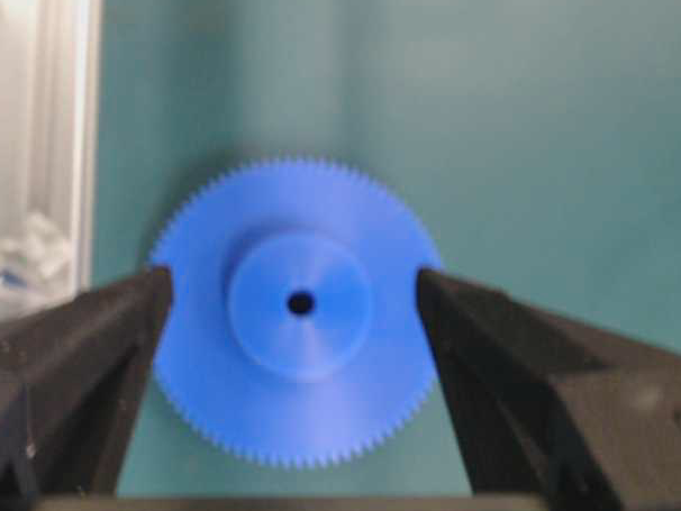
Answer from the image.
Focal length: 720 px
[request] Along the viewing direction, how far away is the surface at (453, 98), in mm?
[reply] 319
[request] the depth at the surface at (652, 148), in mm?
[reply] 323
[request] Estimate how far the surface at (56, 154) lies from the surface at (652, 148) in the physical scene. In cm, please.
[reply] 25.2
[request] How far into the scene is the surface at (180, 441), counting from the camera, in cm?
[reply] 27.0
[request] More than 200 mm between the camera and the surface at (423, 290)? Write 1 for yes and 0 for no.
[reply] 0
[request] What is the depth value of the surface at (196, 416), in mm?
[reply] 252
